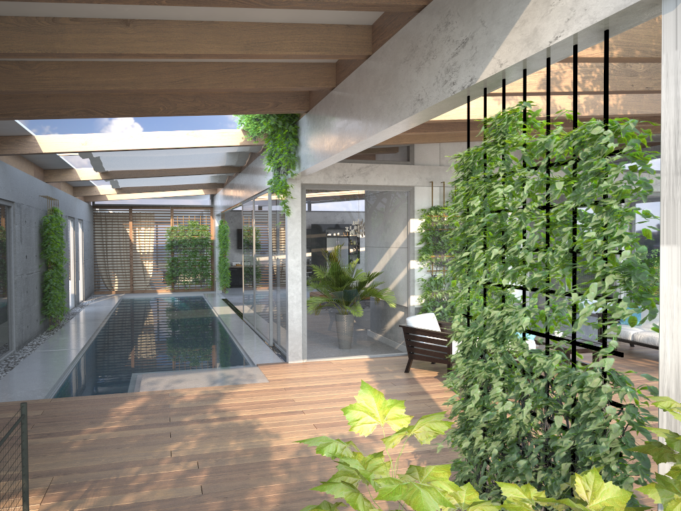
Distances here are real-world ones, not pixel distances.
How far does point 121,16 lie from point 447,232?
2.97m

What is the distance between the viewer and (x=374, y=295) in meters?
9.11

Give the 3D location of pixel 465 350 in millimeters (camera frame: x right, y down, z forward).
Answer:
(755, 571, 3554)

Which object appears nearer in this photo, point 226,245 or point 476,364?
point 476,364

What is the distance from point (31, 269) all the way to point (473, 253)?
9.79 metres

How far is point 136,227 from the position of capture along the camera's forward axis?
20.9m

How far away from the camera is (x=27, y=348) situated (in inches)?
398

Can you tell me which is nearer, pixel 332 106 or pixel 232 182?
pixel 332 106

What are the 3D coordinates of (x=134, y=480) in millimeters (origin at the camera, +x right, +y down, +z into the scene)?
(-1568, 1705, 4479)

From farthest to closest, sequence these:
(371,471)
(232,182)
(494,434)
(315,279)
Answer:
(232,182)
(315,279)
(494,434)
(371,471)

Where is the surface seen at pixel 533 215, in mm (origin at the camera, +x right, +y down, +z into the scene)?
(995, -205, 3048)

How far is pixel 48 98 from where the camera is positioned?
21.3 ft

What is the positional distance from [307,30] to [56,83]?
2.41 m

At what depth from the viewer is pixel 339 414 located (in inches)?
241

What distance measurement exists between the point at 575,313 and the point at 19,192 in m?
9.92

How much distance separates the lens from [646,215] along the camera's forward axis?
2427 mm

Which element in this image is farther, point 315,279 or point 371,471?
point 315,279

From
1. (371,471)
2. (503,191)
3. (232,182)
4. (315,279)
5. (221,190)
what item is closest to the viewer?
(371,471)

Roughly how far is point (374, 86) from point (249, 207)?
789 cm

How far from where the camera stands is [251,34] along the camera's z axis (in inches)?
190

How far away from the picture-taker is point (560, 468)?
2718 millimetres

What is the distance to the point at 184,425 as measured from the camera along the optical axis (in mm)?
5799

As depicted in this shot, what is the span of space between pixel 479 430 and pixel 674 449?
76.8 inches
